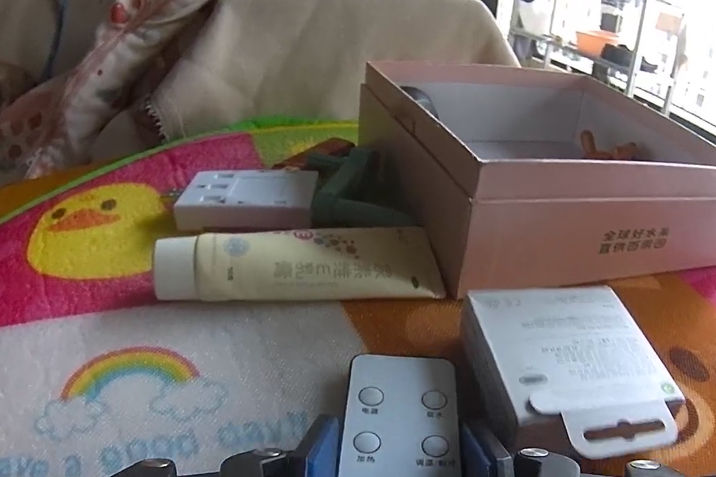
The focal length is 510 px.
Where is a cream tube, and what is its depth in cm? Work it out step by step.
Location: (293, 271)
Opposite edges: (156, 269), (436, 262)
Apparent span = √((436 − 156)² + (269 − 262)²) = 280 px
Real span ≈ 12.9 cm
Depth = focal length × real span ÷ apparent span = 510 × 12.9 ÷ 280 = 23.5 cm
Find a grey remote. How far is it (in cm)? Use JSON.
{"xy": [399, 439], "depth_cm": 13.8}
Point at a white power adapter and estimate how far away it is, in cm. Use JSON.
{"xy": [245, 196], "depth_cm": 26.6}
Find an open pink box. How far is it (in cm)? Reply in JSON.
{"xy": [587, 213], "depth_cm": 22.5}
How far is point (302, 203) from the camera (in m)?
0.266
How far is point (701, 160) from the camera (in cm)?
29.0
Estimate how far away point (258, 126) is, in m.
0.420
